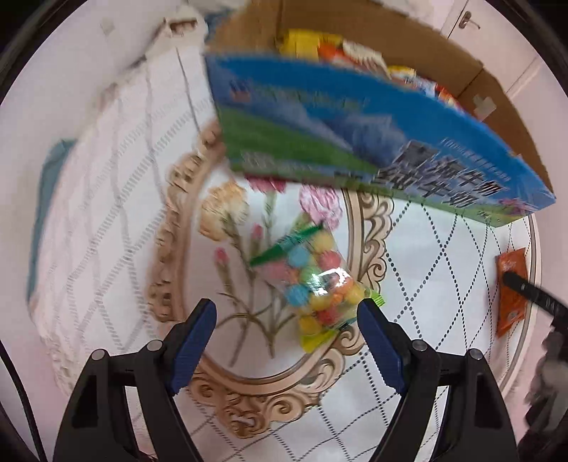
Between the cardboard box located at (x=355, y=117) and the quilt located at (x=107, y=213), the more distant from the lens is the quilt.
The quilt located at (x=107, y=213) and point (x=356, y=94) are 30 cm apart.
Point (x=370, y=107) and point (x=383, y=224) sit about 13 cm from each other.
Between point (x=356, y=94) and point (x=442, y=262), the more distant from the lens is point (x=442, y=262).
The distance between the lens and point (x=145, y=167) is 22 cm.
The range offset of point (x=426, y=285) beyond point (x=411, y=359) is 13 cm.
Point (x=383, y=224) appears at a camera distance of 20 cm.
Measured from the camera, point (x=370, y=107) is 9 cm away.
